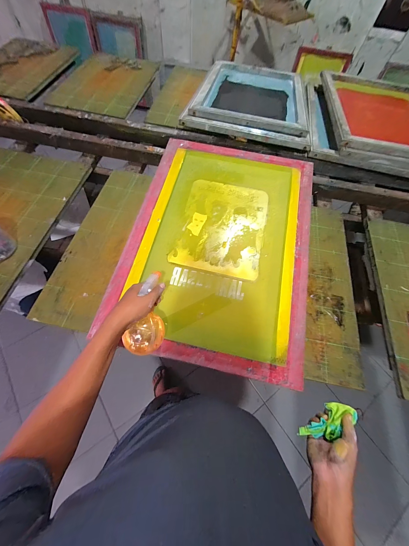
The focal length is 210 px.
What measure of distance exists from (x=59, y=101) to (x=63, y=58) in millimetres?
498

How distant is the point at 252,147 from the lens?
82.7cm

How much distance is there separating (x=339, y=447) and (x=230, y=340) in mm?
268

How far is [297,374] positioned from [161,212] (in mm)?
565

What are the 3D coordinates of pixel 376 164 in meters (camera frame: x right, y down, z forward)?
(0.653, -0.413, 0.789)

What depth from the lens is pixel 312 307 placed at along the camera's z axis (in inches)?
23.45

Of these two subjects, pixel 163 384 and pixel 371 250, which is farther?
pixel 163 384

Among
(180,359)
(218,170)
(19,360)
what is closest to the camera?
(180,359)

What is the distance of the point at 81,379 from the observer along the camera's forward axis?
0.328 meters

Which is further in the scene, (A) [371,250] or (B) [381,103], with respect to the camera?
(B) [381,103]

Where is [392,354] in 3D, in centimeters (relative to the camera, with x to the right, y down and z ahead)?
(50.3, 21.8, 55.6)

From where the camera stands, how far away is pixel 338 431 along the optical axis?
39.5 cm

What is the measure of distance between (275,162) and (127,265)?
60.7 centimetres

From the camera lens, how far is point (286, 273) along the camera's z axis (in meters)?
0.572

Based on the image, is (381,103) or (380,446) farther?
(380,446)

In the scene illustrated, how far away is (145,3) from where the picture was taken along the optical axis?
1.758 meters

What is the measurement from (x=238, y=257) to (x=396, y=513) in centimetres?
167.0

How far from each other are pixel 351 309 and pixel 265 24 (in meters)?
2.537

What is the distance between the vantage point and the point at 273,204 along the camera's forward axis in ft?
2.150

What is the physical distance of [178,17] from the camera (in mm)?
1832

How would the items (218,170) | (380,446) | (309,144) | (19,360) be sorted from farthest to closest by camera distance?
1. (19,360)
2. (380,446)
3. (309,144)
4. (218,170)

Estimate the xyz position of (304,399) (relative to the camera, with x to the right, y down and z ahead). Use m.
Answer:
(0.585, 0.742, 1.216)

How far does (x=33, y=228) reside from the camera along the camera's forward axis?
24.93 inches
